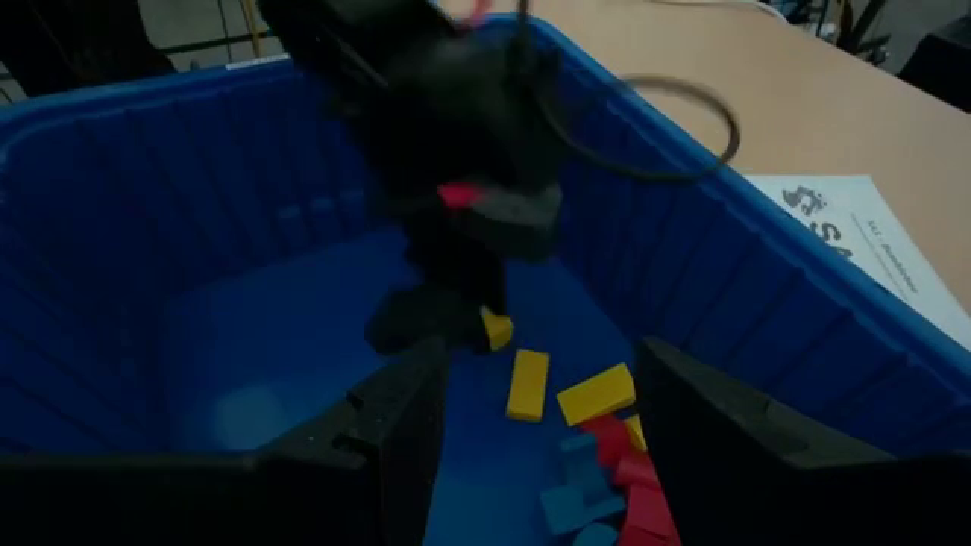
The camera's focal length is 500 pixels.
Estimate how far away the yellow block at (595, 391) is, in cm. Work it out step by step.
Physical size ~ 3.1 cm
Edges: (590, 378), (605, 413)
Size in the image = sqrt((605 - 590)**2 + (413 - 378)**2) = 38 px
Depth = focal length * physical size / size in the image = 500 * 3.1 / 38 = 40.8 cm
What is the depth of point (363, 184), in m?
0.50
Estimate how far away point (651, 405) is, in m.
0.10
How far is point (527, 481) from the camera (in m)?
0.39
